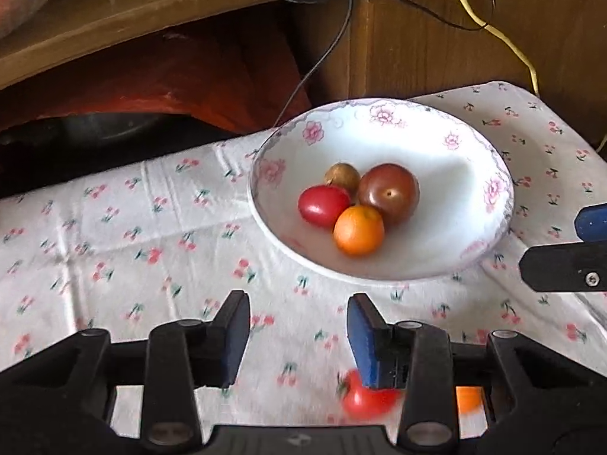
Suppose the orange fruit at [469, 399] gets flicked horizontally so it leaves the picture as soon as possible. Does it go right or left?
right

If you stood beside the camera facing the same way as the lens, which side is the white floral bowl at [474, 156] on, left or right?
right

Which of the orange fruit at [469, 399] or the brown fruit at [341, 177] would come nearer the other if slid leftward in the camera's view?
the orange fruit

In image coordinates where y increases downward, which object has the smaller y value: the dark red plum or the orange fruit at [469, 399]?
the dark red plum

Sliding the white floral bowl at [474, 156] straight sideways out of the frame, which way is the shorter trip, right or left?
right

